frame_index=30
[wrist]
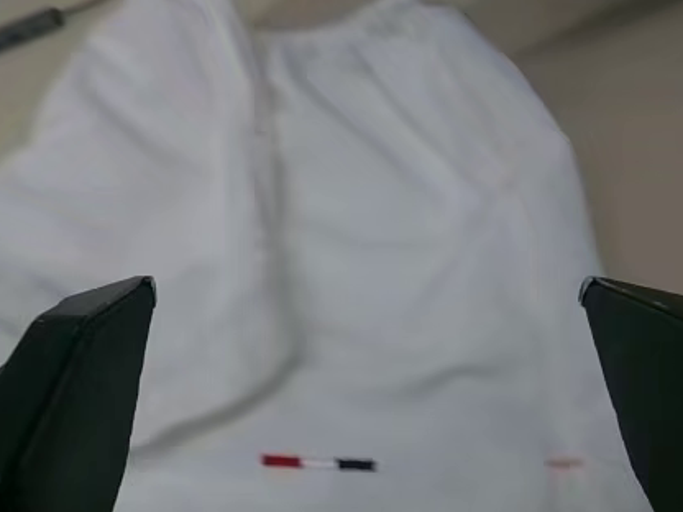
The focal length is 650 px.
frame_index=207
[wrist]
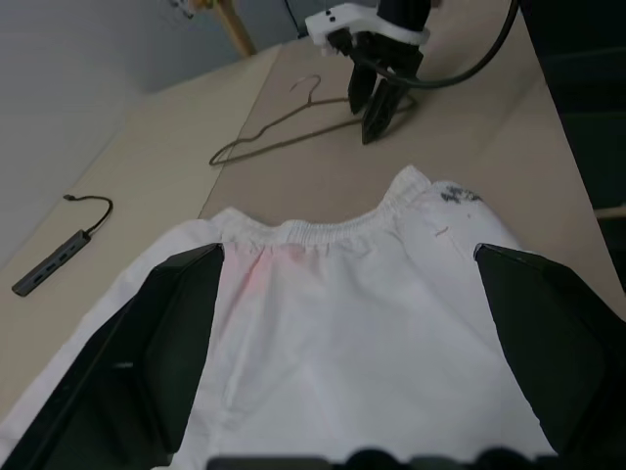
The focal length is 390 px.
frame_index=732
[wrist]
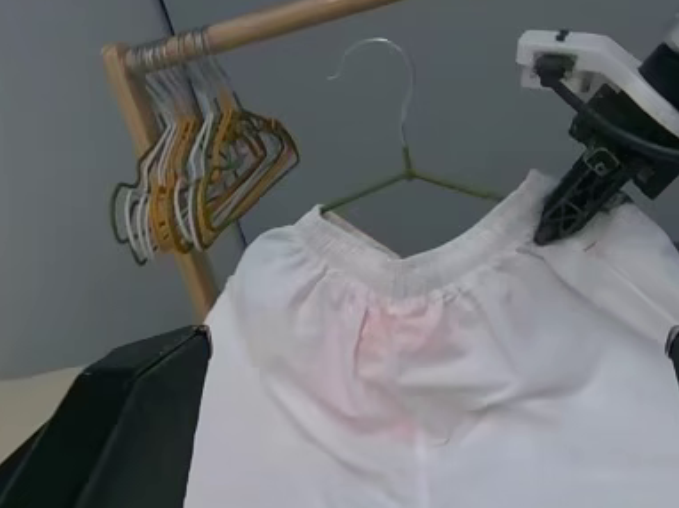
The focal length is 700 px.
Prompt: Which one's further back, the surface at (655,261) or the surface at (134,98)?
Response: The surface at (134,98) lies farther out.

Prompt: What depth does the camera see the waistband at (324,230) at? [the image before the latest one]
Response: Looks like 33.3 centimetres.

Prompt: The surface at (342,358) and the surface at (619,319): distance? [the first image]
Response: 13.2 centimetres or so.

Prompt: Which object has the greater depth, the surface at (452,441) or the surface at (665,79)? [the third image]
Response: Farther: the surface at (452,441)

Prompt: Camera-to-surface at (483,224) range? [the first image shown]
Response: Depth: 25.0 centimetres.

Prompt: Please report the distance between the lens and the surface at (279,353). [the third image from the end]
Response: That's 22.5 centimetres.

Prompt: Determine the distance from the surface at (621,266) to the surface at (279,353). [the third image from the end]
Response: Around 12.4 centimetres.

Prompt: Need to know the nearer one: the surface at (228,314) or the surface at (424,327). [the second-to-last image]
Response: It looks like the surface at (424,327) is nearer.

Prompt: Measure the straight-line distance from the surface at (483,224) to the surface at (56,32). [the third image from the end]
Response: It's about 44.9 centimetres.

